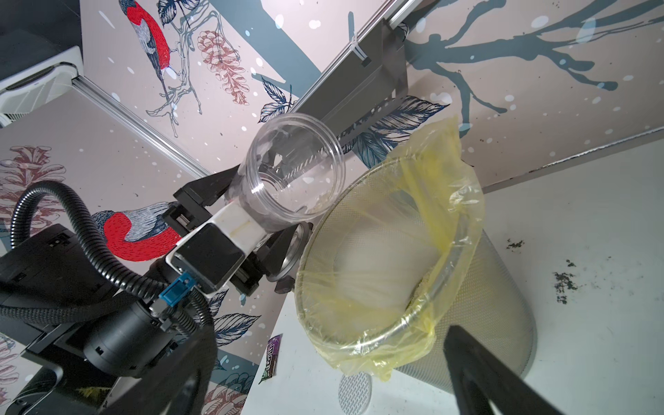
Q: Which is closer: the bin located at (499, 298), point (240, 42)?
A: The bin located at (499, 298).
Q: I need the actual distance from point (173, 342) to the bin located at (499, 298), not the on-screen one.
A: ~351 mm.
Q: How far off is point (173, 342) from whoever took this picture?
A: ~203 mm.
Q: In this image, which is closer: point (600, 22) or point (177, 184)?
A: Point (600, 22).
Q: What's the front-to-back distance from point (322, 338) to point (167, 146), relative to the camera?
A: ~591 mm.
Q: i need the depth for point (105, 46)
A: ~641 mm.
